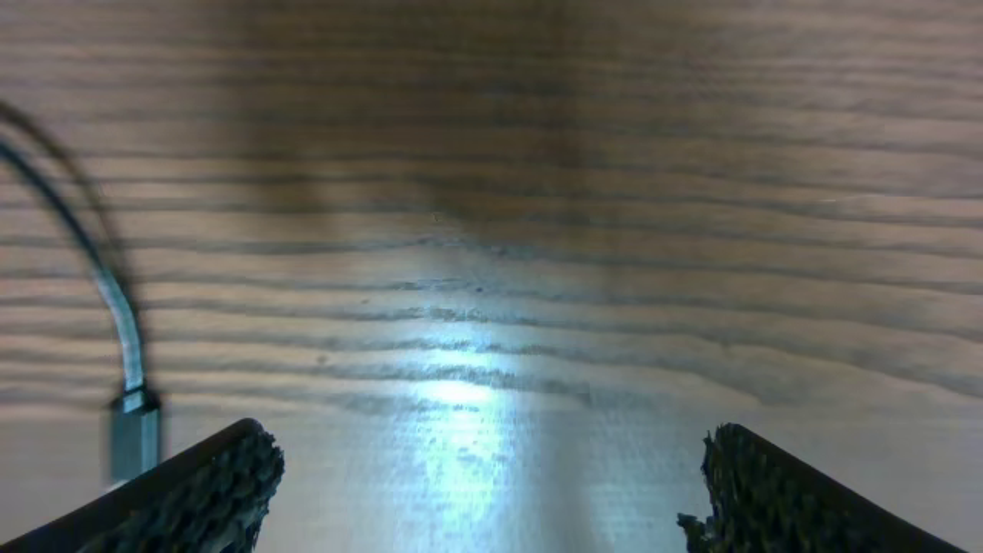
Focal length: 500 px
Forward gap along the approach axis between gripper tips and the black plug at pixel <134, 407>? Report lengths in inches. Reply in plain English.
The gripper's remaining advance to be level with the black plug at pixel <134, 407> is 2.1 inches.
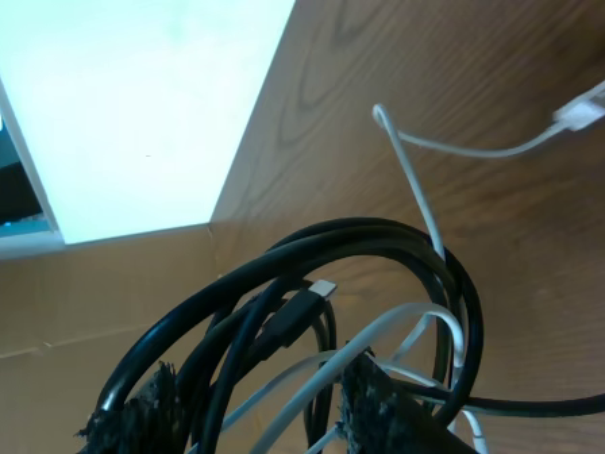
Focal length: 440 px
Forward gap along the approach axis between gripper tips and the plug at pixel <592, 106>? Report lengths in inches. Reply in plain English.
The gripper's remaining advance to be level with the plug at pixel <592, 106> is 6.2 inches.
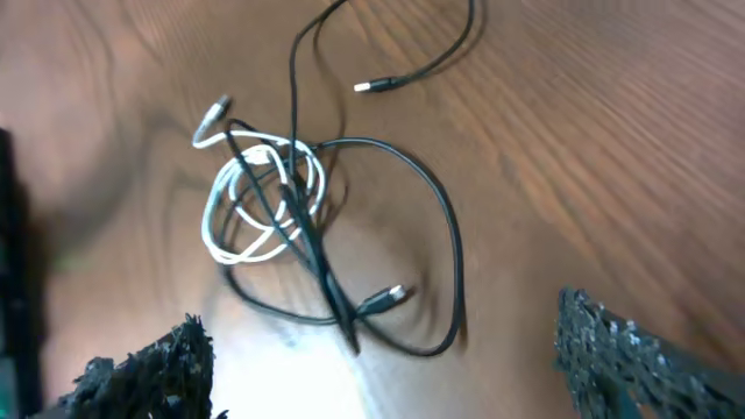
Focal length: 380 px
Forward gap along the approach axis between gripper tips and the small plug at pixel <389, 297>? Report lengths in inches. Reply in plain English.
The gripper's remaining advance to be level with the small plug at pixel <389, 297> is 5.2 inches.
